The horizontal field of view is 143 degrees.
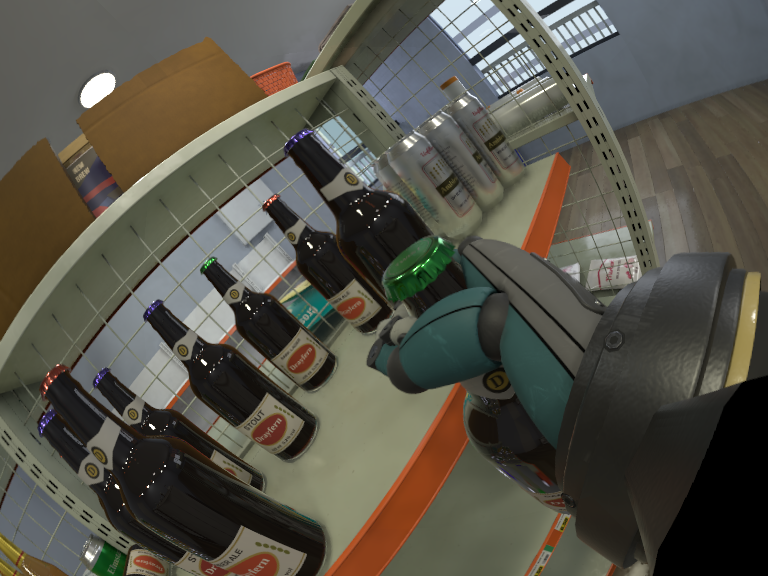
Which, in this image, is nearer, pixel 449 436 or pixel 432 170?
pixel 449 436

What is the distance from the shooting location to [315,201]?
122.85 inches

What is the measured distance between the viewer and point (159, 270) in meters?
2.19

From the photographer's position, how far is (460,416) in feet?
0.71

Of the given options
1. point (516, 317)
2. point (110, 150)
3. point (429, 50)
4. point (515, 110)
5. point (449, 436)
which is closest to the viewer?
point (516, 317)

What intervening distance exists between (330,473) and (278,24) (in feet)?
10.37

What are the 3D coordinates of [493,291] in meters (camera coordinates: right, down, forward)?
(0.031, 0.001, 0.083)

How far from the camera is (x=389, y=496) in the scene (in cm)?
17.8

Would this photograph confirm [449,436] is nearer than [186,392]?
Yes

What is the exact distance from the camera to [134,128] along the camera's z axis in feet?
1.05

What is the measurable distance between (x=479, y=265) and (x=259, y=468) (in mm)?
378

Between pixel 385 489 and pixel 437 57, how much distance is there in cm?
405.2

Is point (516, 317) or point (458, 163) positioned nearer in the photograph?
point (516, 317)

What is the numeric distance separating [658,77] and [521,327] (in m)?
3.70

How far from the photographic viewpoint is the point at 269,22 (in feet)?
5.92

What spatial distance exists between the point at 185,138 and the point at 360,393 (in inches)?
17.74

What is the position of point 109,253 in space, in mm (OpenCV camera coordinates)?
(-414, -52, 331)

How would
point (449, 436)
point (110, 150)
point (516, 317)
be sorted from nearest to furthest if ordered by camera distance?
point (516, 317) < point (449, 436) < point (110, 150)

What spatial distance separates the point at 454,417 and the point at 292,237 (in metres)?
0.28

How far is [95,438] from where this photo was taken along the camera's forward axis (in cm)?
10.4

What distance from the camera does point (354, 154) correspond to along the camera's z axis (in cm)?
350.4

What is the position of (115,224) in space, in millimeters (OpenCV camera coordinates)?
(-361, -85, 295)

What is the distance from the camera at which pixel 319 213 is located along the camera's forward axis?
313.0 centimetres
